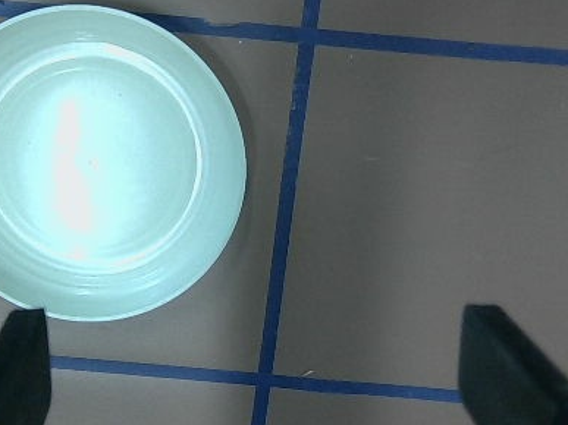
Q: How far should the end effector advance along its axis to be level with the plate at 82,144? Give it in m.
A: 0.274
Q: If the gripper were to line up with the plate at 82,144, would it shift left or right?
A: left
